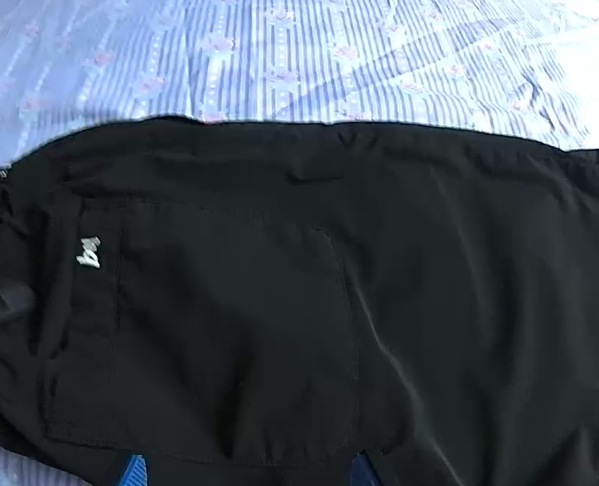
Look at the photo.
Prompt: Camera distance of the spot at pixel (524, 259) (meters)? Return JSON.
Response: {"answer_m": 0.248}

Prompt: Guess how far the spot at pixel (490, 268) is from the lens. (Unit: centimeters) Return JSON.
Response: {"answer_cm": 24.3}

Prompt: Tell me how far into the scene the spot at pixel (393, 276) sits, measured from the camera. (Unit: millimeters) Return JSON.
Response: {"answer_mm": 237}

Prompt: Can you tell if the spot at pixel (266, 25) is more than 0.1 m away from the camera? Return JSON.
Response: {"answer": true}

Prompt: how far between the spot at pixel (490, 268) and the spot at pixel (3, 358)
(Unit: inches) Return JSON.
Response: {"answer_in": 10.7}

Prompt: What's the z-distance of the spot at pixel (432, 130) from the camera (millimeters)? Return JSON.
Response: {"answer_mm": 295}

